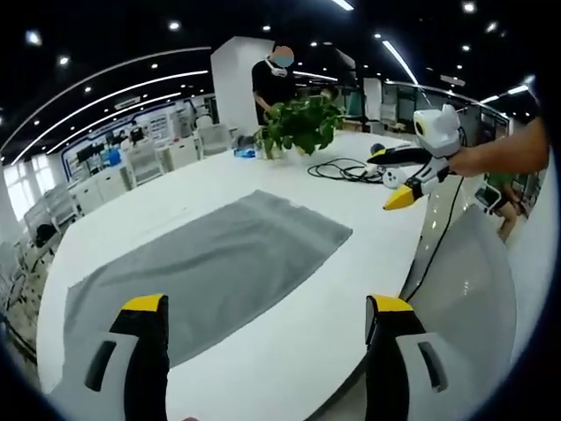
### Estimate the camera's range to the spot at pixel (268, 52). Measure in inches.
101.0

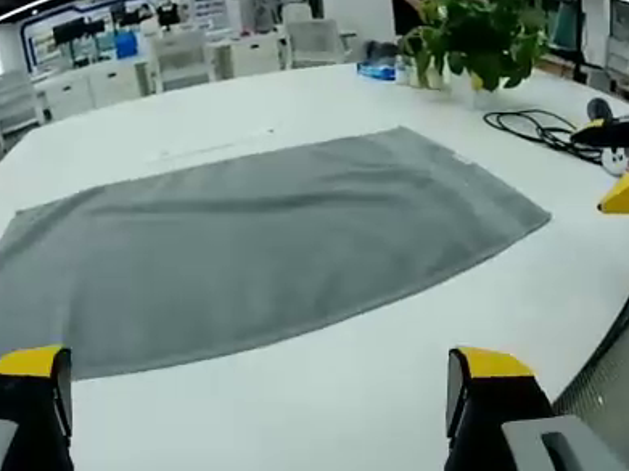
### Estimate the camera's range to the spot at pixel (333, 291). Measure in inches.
11.8

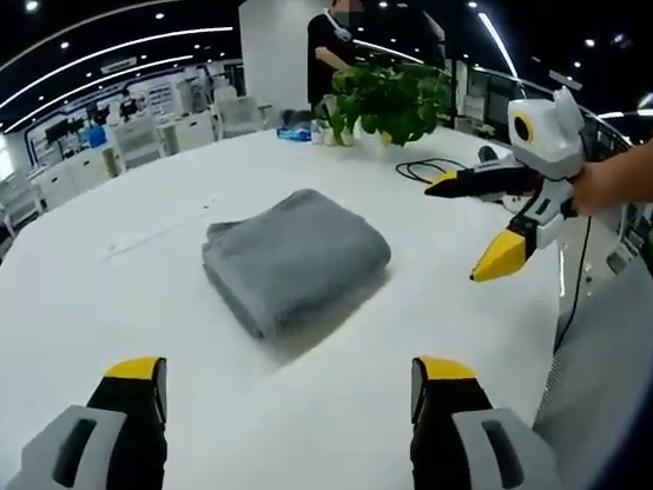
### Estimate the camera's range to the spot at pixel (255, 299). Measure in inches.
8.7

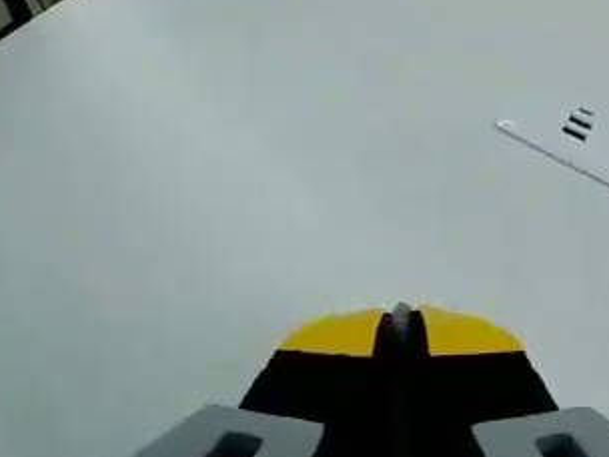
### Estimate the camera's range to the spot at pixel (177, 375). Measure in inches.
6.2

